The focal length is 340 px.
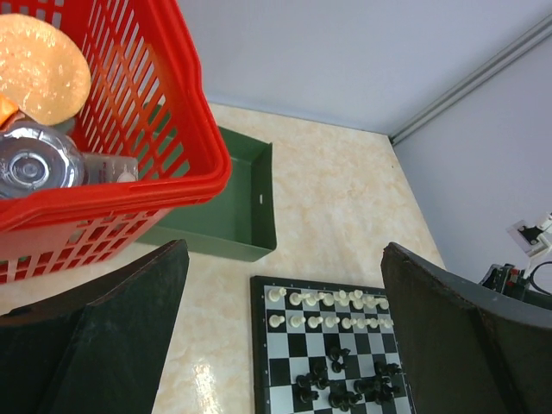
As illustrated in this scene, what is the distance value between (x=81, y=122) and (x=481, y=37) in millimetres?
722

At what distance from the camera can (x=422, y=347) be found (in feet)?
0.342

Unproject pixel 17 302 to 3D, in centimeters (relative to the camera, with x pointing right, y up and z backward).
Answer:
(-26.1, -9.4, -33.0)

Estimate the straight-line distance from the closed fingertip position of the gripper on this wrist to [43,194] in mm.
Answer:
120

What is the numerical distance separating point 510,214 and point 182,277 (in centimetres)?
79.3

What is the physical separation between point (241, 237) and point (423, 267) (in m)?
0.414

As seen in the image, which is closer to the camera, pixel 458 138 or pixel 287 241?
pixel 287 241

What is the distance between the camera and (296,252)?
21.84 inches

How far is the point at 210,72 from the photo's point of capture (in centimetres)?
54.2

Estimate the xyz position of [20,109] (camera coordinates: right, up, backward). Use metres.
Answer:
(-0.163, 0.061, -0.209)

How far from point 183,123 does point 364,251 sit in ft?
1.574

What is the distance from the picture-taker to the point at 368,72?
2.151ft

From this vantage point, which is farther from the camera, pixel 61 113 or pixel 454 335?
pixel 61 113

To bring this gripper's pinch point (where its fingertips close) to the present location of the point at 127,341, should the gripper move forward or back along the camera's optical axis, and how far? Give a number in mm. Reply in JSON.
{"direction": "back", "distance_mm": 55}

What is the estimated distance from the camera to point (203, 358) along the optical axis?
0.405 m

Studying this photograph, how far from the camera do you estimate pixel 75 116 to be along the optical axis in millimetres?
421

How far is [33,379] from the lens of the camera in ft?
0.201

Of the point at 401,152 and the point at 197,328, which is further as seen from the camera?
the point at 401,152

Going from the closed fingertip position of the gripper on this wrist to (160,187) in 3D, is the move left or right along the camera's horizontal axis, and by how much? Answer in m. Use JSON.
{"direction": "left", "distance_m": 0.073}

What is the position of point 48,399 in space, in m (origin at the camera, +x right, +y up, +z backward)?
(-0.047, -0.039, -0.067)

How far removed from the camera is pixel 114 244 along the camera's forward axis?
0.333 m

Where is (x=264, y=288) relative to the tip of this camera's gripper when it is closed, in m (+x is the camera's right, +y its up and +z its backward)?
(-0.023, -0.095, -0.325)

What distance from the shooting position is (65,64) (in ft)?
1.137

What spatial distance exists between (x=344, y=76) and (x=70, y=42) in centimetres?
46.2

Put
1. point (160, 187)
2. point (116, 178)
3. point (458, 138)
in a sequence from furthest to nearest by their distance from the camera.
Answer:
point (458, 138), point (116, 178), point (160, 187)

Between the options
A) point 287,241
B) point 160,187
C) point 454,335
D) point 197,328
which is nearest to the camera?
point 454,335
